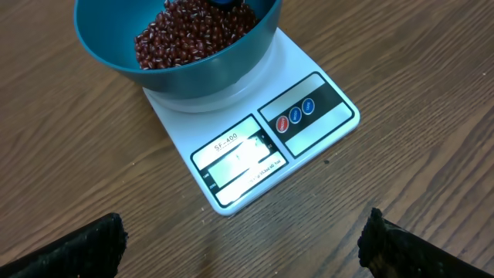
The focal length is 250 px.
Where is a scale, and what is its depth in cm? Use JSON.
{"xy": [249, 131], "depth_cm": 22.3}
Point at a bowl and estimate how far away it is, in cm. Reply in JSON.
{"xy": [110, 20], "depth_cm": 22.3}
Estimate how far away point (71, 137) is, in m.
0.28
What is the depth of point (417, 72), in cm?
24.3
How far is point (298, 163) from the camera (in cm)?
21.2
